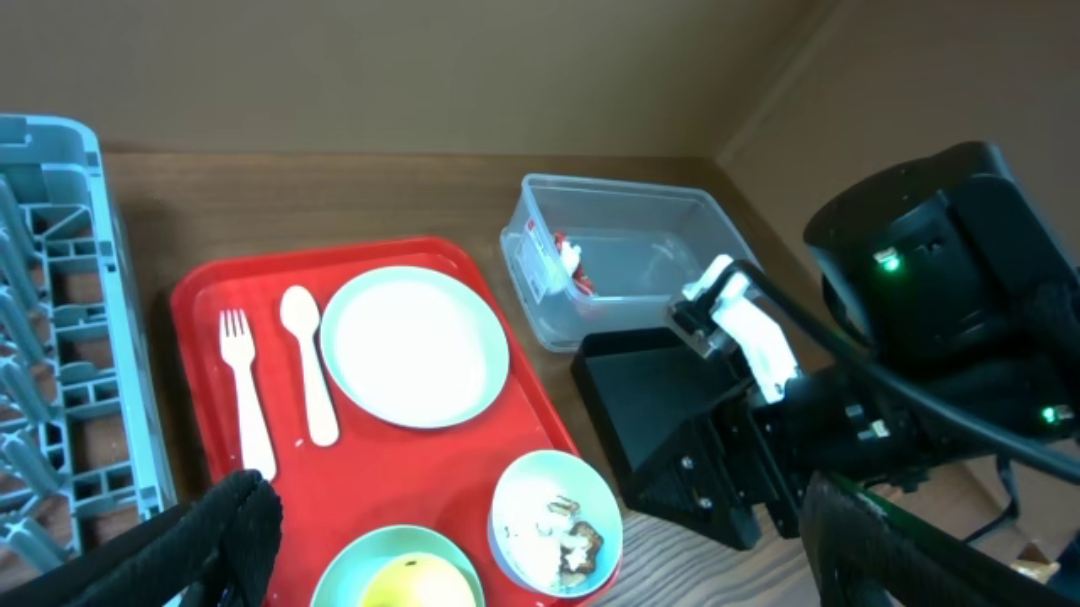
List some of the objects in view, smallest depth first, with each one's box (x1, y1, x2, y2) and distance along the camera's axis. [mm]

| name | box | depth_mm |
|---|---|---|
| light green bowl | [310, 526, 484, 607] | 376 |
| light blue dish rack | [0, 115, 177, 572] | 419 |
| red tray | [172, 238, 586, 607] | 460 |
| white plastic fork | [219, 310, 277, 481] | 471 |
| white plastic spoon | [280, 285, 339, 447] | 506 |
| white plate | [321, 266, 510, 428] | 544 |
| clear plastic container | [501, 174, 756, 352] | 802 |

